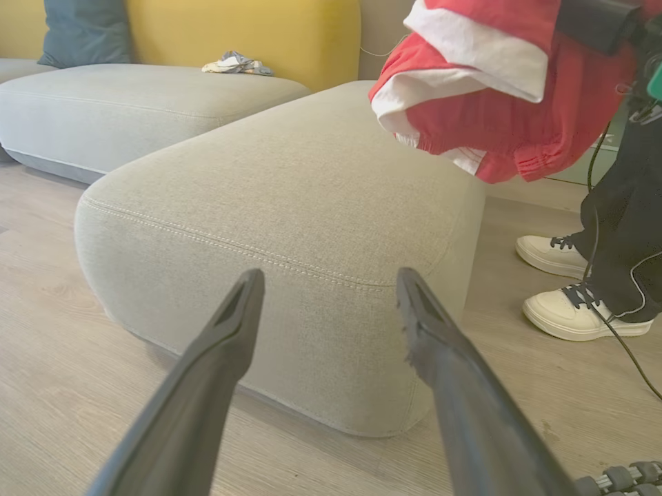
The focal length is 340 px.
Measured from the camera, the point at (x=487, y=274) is 0.90 m away.
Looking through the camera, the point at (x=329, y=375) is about 0.38 m away.
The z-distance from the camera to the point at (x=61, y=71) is 1.24 m.
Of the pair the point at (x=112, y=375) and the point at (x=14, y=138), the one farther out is the point at (x=14, y=138).
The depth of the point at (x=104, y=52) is 1.38 m.
